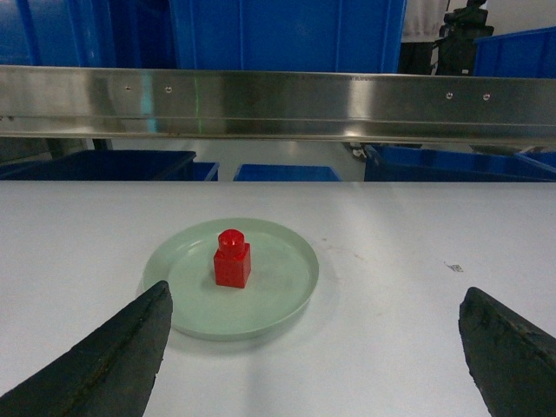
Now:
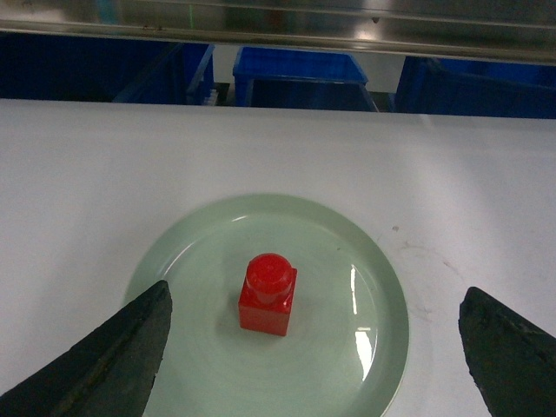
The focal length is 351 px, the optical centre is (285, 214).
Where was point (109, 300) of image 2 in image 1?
[136, 273]
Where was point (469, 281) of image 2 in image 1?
[371, 265]
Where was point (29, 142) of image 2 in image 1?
[89, 202]
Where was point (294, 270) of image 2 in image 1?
[248, 243]
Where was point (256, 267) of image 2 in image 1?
[224, 236]
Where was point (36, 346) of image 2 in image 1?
[91, 294]
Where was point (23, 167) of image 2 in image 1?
[85, 213]
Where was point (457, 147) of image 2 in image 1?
[376, 198]
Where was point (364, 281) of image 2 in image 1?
[298, 263]
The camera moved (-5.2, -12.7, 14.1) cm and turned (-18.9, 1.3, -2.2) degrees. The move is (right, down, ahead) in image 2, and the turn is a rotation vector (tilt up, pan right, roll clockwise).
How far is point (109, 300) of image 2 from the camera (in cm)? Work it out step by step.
Same point in image 1: (136, 273)
Lens distortion: small
Corrected for the turn = (136, 273) rotated by (18.9, -1.3, 2.2) degrees = (126, 150)
Parallax in y = 150 - 300 = -150 px
Pixels from centre = 150 - 214 = -64 px
Depth = (focal length × move down - pixels from centre × move ahead) / parallax = (351 × (-12.7) - (-64) × 14.1) / (-150) = (-4457.7 - (-902.4)) / (-150) = -3555.3 / (-150) = 23.7 cm
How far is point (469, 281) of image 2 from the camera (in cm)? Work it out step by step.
Same point in image 1: (371, 265)
Lens distortion: small
Corrected for the turn = (371, 265) rotated by (18.9, -1.3, 2.2) degrees = (363, 151)
Parallax in y = 151 - 281 = -130 px
Pixels from centre = 151 - 214 = -63 px
Depth = (focal length × move down - pixels from centre × move ahead) / parallax = (351 × (-12.7) - (-63) × 14.1) / (-130) = (-4457.7 - (-888.3)) / (-130) = -3569.4 / (-130) = 27.5 cm
